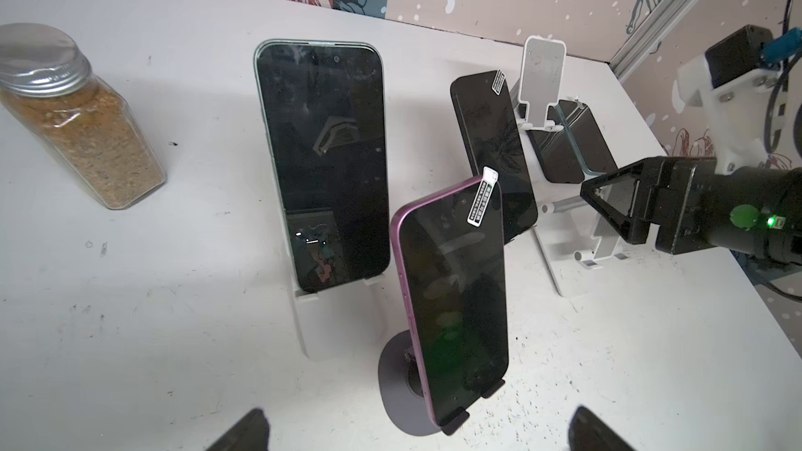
A list of the two items meant to run from right to left was accidentally written left to right. Which item heads that mistaken list, the purple-edged phone at [447, 251] or the black phone at [319, 81]?
the black phone
If this photo were flipped left-to-right, would the purple-edged phone at [447, 251] appear to the right or left of the black phone at [319, 81]?
left
Pushing a blind up over this picture from the bottom, which disappears first: the purple-edged phone at [447, 251] or the black phone at [319, 81]?
the purple-edged phone
